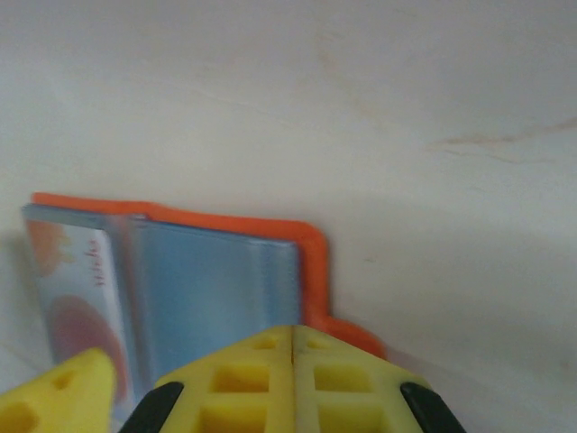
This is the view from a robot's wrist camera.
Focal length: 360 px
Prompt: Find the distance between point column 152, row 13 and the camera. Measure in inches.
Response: About 4.4 in.

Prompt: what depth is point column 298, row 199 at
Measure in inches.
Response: About 4.1 in.

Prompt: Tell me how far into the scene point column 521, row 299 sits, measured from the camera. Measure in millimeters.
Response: About 84 mm.

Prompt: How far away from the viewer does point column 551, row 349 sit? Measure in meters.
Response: About 0.084 m.

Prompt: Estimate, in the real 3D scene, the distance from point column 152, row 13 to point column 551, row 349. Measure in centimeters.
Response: About 14.7 cm.

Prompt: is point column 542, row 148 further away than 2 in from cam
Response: Yes.

